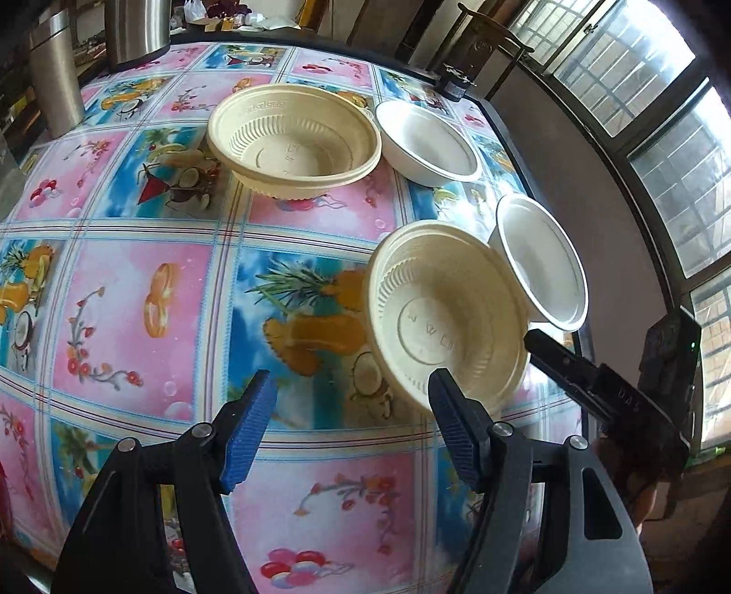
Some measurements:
Report the depth difference of the surface at (450,340) with respect to the surface at (315,366). A rough figure will do.
It's 40 mm deeper.
I'm trying to figure out if the surface at (288,222) or the smooth white bowl at (543,260) is closer to the camera. Which?
The surface at (288,222).
Point to a cream ribbed bowl.
(443,315)
Give a pixel on a desk, and its distance along the optical axis in millimetres.
(136,292), 155 mm
